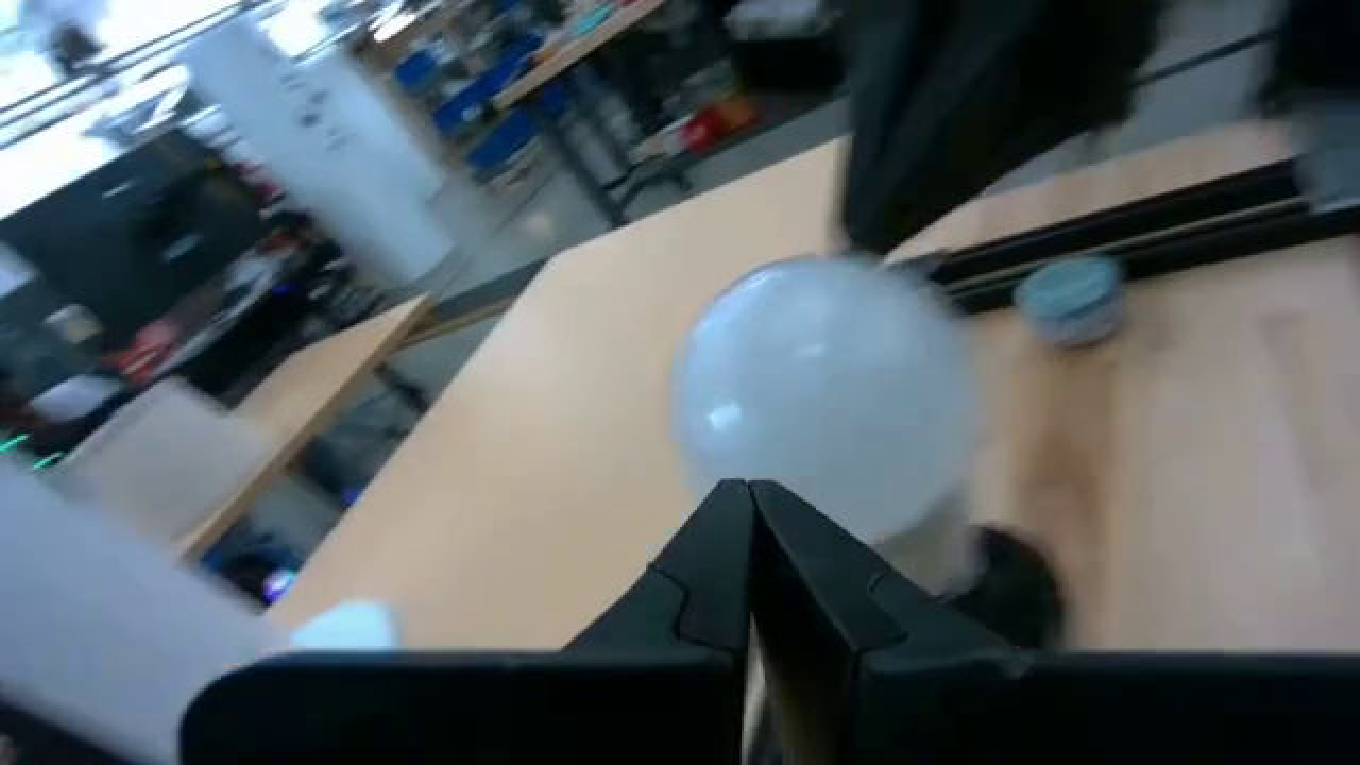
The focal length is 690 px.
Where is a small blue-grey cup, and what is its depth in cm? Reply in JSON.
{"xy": [1067, 296], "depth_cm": 46.2}
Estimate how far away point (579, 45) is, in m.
2.24
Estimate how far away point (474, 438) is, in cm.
92.7
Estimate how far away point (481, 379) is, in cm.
107.8
